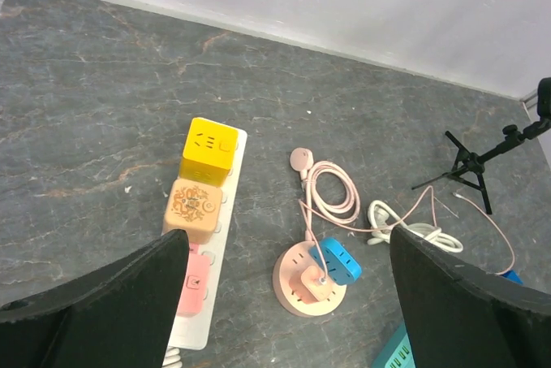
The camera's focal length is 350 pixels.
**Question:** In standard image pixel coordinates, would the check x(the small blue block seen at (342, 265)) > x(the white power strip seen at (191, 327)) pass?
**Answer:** yes

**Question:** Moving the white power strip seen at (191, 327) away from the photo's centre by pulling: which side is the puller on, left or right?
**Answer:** left

